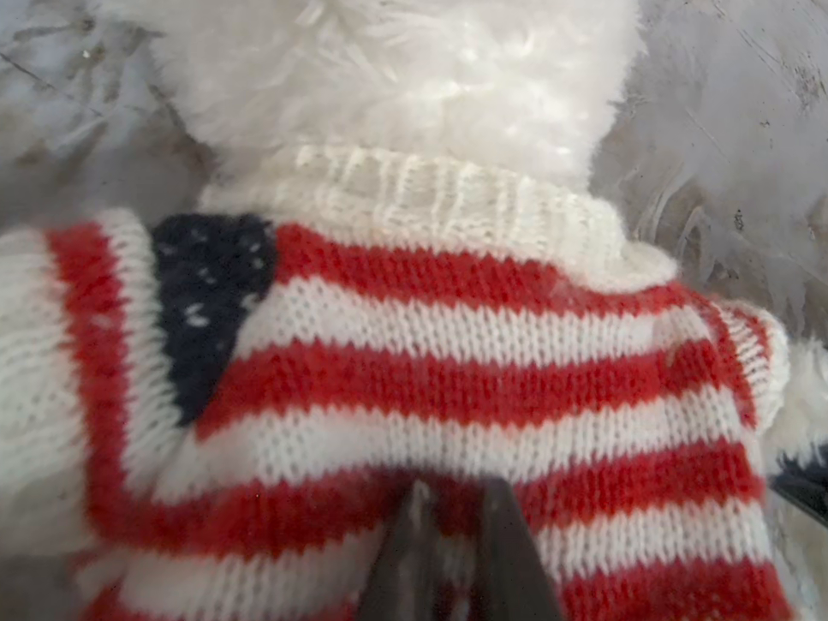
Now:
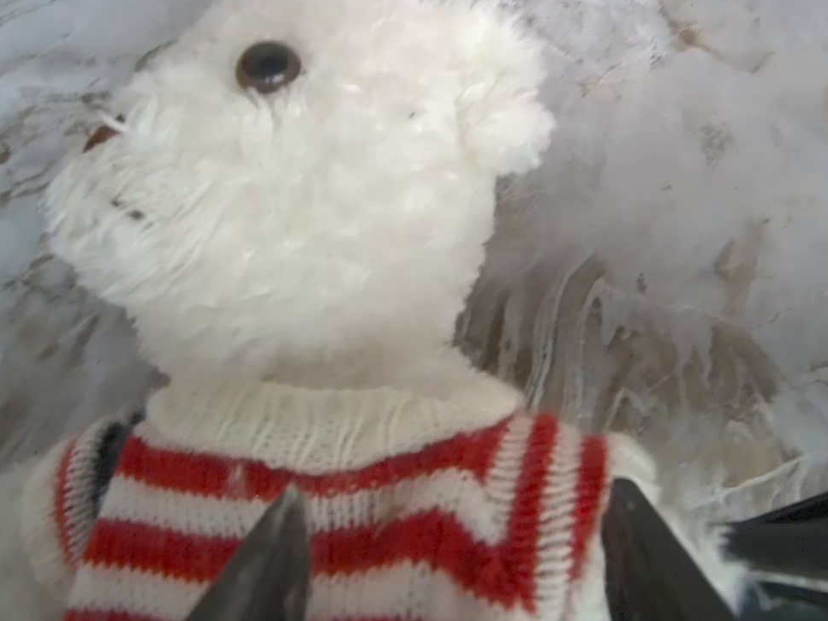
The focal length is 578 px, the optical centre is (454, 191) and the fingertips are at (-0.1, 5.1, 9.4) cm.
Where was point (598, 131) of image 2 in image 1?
[699, 45]
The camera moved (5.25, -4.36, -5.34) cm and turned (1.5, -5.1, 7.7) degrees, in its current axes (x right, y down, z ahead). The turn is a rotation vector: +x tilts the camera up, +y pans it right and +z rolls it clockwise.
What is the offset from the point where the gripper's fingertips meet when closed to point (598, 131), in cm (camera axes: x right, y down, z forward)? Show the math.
In image 1: (699, 45)
Lens distortion: small
With the camera's turn undone = (699, 45) rotated by (-1.5, 5.1, -7.7) degrees = (738, 19)
Disparity in x = 738 - 598 = 140 px
Pixels from centre = 738 - 454 = 284 px
Depth = (focal length × move right - pixels from centre × move ahead) / disparity = (578 × 5.25 - 284 × (-5.34)) / 140 = (3034.5 - (-1516.56)) / 140 = 4551.06 / 140 = 32.5 cm
Right of the camera ≈ 8.1 cm
Down from the camera ≈ -3.2 cm
Offset = (right, down, depth) - fingertips = (8.1, -3.2, 32.5) - (-0.1, 5.1, 9.4) = (8.2, -8.3, 23.1) cm
If I closed now, would that point be between the fingertips? no
